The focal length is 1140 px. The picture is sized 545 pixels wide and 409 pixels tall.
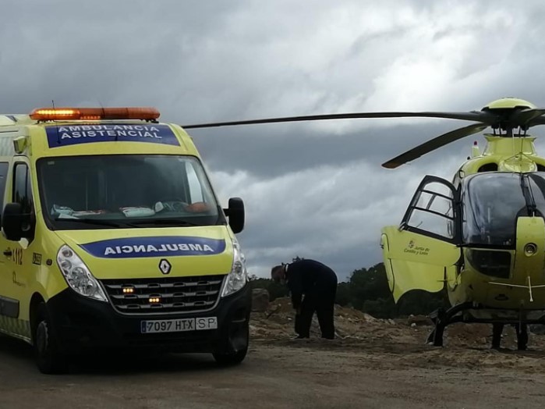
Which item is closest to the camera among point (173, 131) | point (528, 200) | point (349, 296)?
point (173, 131)

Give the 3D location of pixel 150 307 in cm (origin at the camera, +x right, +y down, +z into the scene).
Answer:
(-114, 96, 1073)

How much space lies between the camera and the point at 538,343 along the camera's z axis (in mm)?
21127

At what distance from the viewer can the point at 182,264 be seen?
10791mm

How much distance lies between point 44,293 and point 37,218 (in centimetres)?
80

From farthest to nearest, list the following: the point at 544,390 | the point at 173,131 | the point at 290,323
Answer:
the point at 290,323
the point at 173,131
the point at 544,390

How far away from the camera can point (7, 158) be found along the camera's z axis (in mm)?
12524

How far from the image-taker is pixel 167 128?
1246cm

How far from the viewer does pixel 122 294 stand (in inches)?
418

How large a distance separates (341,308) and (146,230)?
13.3 meters

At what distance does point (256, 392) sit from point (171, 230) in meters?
2.22

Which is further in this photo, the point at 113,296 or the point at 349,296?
the point at 349,296

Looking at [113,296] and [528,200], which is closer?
[113,296]

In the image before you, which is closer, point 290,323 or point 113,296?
point 113,296

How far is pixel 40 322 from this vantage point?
36.9ft

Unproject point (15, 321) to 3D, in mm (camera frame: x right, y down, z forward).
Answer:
(-2695, 1233, 12000)

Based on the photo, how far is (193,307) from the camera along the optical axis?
429 inches

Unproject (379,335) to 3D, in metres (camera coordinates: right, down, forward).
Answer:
(1.92, 2.34, 20.46)

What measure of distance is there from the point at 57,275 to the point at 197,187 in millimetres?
1903

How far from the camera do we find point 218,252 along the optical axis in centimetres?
1101

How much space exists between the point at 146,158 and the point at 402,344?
16.6ft

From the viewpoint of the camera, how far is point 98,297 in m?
10.6

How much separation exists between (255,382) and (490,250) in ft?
18.5
